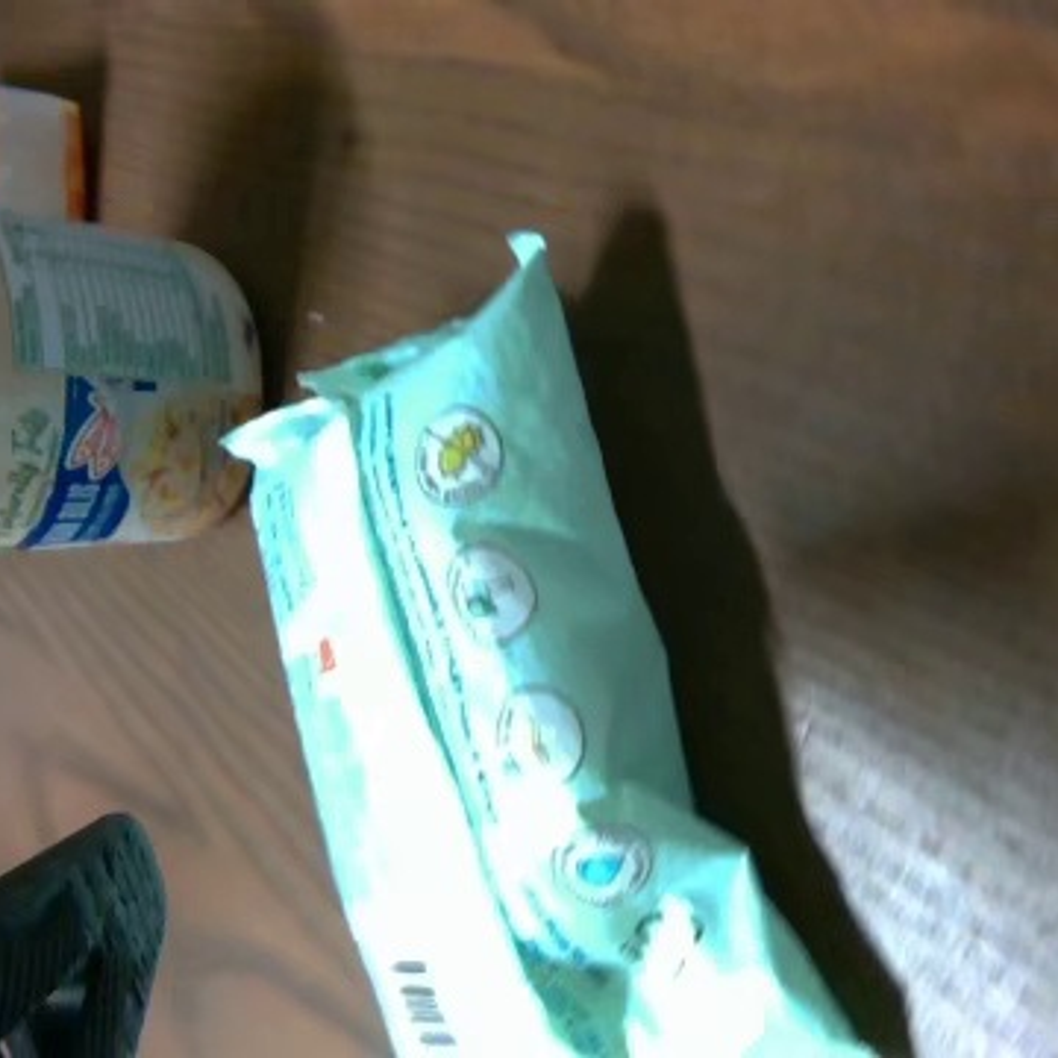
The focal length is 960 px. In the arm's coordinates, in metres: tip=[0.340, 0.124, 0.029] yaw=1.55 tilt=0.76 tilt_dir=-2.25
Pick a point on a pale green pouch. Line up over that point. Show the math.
Pale green pouch: pixel (568, 927)
Spot straight below the gripper: (798, 790)
Gap right in the image ≈ -0.020 m
Gap up in the image ≈ -0.015 m
Image right, in the arm's axes = (cos(yaw), sin(yaw)) = (cos(1.55), sin(1.55)) = (0.021, 1.000)
Image up, in the arm's axes = (-sin(yaw), cos(yaw)) = (-1.000, 0.021)
Move = gap right · image right + gap up · image up = -0.020 · (0.021, 1.000) + (-0.015) · (-1.000, 0.021) = (0.015, -0.020) m
Goal = tip + move = (0.340, 0.124) + (0.015, -0.020) = (0.355, 0.104) m
Distance to move = √(0.015² + (-0.020)²) = 0.025 m
Already lined up (within 0.02 m)? 0.025 ≥ 0.02, so no
